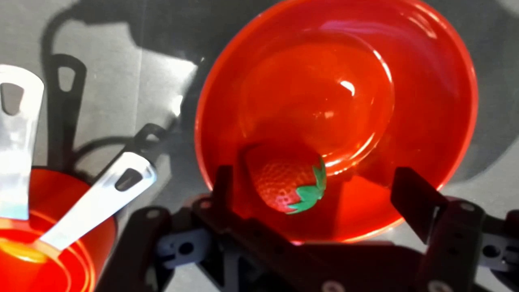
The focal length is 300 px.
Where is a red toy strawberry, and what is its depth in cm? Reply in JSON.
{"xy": [284, 179], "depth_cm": 16.8}
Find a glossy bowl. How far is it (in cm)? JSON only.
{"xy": [429, 106], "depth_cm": 17.1}
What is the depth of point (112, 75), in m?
0.18
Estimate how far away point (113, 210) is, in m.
0.15
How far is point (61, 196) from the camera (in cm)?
16.7
